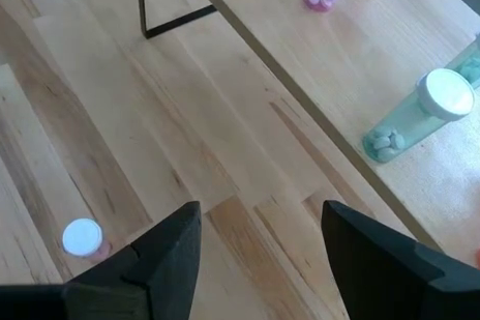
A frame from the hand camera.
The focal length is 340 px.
Q: Would the white cap @ [446, 93] sit on the left once the photo is rotated through 180 degrees?
A: yes
Q: Turned upside down, would this picture show the white cap @ [446, 93] on the gripper's left?
A: yes
